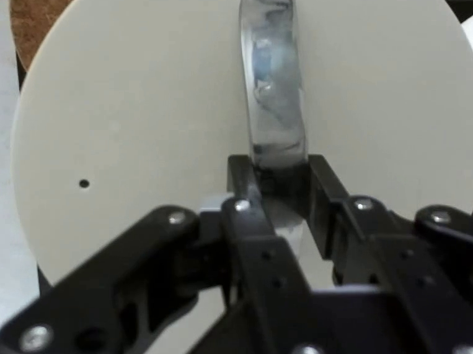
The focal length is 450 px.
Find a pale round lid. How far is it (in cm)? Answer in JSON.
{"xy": [131, 124], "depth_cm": 17.8}
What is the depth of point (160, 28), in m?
0.168
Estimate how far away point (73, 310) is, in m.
0.087
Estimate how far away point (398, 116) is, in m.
0.179
